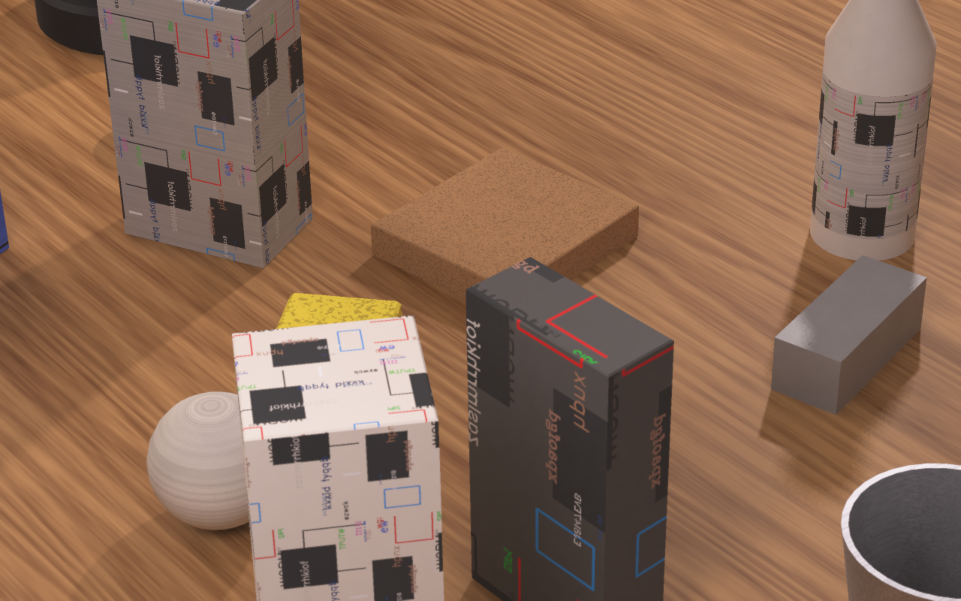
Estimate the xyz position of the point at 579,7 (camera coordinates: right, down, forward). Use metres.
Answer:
(0.069, -0.203, 1.550)

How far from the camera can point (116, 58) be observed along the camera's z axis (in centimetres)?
124.3

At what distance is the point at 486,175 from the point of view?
1.320m

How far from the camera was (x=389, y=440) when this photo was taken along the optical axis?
2.689ft

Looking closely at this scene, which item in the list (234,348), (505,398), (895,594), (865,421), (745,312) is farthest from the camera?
(745,312)

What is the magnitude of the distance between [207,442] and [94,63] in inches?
20.28

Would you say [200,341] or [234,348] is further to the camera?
[200,341]

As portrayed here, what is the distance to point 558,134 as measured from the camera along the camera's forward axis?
1.404 meters

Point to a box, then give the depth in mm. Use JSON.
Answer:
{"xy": [565, 441], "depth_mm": 949}

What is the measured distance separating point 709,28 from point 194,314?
46.3 cm

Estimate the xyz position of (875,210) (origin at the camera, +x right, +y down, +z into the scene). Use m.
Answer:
(0.223, -0.051, 1.259)

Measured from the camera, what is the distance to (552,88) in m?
1.454

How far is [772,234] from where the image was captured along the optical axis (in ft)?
4.276

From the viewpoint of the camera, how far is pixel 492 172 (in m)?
1.323

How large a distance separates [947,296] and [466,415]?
28.9 cm

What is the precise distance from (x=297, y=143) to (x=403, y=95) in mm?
180

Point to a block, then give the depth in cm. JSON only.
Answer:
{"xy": [848, 334], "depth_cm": 115.9}

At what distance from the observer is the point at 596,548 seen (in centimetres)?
96.3

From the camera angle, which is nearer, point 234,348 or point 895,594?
point 234,348
